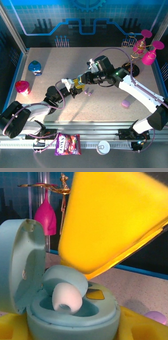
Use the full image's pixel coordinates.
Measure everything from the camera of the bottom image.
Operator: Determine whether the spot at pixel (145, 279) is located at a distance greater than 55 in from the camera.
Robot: no
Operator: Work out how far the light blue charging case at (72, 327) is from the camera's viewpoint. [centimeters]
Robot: 5.9
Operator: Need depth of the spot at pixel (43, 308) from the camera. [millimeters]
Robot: 69
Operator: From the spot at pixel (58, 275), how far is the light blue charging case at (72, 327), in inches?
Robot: 0.8
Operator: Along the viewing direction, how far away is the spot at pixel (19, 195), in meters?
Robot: 0.704
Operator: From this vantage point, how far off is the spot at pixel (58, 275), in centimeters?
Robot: 6.5
